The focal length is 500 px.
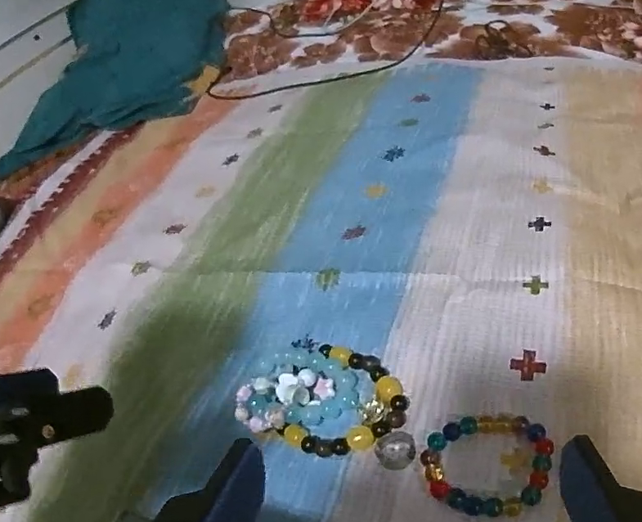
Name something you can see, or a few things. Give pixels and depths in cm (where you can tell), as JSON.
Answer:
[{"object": "teal cloth", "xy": [136, 43], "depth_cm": 84.9}, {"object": "multicoloured bead bracelet", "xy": [491, 469]}]

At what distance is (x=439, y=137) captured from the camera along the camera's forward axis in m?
0.474

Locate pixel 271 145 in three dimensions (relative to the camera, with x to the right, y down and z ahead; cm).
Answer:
(-5.8, -13.0, 55.9)

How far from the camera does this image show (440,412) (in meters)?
0.253

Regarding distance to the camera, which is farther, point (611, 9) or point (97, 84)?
point (97, 84)

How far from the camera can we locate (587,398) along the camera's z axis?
0.747ft

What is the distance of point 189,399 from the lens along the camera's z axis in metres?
0.314

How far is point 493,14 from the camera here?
27.60 inches

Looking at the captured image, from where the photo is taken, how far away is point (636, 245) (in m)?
0.295

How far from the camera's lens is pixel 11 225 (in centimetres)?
67.3

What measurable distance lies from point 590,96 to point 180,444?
51.4 cm

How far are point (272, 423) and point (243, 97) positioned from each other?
555mm

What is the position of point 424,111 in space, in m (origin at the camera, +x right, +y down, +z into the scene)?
(0.107, -0.164, 0.524)

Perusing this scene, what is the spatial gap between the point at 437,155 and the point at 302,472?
30.9 centimetres

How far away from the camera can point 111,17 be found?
0.985 metres

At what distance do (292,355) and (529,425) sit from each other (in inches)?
5.96

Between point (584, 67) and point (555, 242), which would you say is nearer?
point (555, 242)

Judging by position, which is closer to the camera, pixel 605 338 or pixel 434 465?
pixel 434 465
